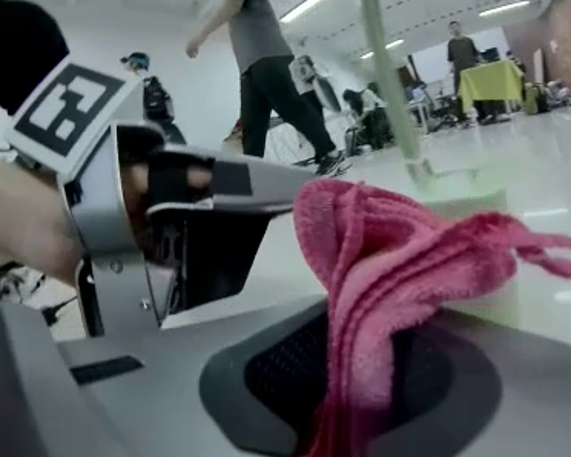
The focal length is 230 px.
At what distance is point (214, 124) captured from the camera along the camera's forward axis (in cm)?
316.2

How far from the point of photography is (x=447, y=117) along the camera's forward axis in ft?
11.921

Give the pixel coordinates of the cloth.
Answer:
[393,249]

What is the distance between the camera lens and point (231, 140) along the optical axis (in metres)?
3.263

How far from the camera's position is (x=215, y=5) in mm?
2611

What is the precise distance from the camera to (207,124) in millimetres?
3110

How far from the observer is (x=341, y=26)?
3.788 m

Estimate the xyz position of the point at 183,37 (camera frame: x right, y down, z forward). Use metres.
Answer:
(-1.665, -2.608, 2.702)

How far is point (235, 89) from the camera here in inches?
130.86

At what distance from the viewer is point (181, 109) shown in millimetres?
2852
